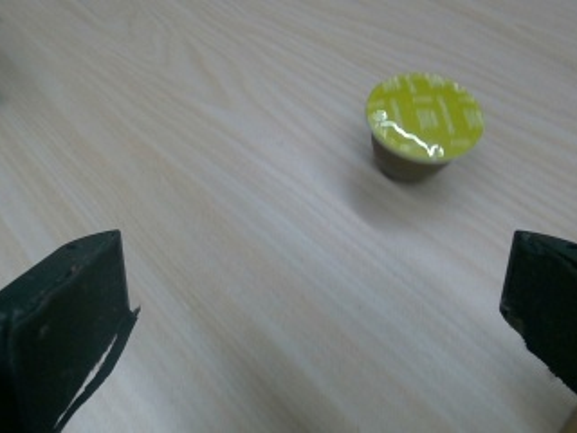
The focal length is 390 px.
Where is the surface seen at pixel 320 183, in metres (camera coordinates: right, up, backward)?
(0.016, 0.017, -0.204)

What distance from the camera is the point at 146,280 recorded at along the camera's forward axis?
0.177 meters

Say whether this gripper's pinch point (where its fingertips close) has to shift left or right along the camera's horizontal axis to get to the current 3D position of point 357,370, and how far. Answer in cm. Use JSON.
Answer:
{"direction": "right", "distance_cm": 2.2}

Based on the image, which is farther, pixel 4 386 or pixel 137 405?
pixel 137 405

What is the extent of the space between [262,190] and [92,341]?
13.7cm

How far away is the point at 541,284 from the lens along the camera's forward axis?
0.077 metres

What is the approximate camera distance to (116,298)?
0.079 meters

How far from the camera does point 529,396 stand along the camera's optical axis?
0.154 metres

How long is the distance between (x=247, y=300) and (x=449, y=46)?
211 millimetres

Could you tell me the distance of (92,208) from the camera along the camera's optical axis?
19.6 cm

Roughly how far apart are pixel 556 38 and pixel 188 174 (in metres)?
0.256

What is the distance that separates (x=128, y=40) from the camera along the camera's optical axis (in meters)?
0.261

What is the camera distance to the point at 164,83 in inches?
9.46

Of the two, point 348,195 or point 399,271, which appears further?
point 348,195

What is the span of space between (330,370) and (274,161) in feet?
0.355

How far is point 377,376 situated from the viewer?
15.7 cm

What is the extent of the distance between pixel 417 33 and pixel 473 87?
2.25 inches

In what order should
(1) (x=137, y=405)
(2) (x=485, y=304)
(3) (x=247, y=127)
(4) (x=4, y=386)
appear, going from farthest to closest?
(3) (x=247, y=127)
(2) (x=485, y=304)
(1) (x=137, y=405)
(4) (x=4, y=386)

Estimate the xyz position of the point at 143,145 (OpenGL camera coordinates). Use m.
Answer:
(-0.081, 0.040, -0.216)

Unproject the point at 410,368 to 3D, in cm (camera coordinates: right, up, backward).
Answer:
(4.9, -6.2, -15.9)

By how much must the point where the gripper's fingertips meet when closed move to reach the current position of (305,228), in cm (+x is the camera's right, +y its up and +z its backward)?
(0.2, 0.1, -7.8)

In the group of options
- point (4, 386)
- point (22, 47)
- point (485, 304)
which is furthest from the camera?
point (22, 47)

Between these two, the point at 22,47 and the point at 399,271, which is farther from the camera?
the point at 22,47

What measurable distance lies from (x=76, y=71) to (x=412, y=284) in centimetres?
23.9

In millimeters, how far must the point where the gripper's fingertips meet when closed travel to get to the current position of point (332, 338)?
70

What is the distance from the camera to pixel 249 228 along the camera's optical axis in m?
0.191

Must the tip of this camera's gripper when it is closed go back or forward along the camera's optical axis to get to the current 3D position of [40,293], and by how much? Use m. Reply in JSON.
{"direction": "back", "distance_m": 0.053}
